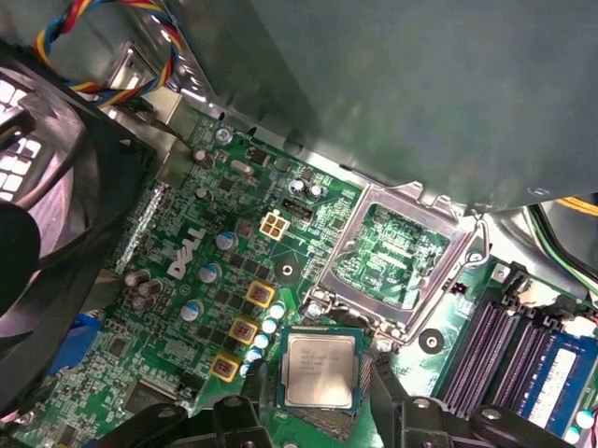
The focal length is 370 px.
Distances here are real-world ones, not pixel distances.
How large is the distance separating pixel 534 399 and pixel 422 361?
0.047m

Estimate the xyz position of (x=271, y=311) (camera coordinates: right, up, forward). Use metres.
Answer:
(-0.012, -0.037, 0.166)

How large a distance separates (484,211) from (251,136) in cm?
10.9

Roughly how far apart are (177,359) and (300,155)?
0.374ft

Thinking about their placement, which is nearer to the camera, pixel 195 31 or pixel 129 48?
pixel 195 31

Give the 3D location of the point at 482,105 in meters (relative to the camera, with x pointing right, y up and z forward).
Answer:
(0.041, 0.028, 0.082)

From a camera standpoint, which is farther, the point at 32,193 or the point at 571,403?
the point at 571,403

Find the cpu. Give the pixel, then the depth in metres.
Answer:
[320, 371], 0.163 metres

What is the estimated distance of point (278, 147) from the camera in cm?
18.6

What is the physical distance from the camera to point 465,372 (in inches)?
6.55

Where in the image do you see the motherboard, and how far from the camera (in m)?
(188, 281), 0.174 m

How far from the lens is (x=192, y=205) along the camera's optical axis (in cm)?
17.6

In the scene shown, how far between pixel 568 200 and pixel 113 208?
0.172 m

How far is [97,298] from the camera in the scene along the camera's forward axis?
0.156 m

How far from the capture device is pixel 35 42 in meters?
0.103

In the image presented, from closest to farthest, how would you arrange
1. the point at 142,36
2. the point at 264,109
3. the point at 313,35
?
the point at 313,35
the point at 142,36
the point at 264,109

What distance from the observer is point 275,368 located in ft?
0.548

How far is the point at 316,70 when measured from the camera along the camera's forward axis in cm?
10.4

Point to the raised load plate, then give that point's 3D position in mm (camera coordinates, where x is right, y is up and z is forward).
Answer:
(343,250), at (20, -9, 161)

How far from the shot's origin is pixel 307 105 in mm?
132
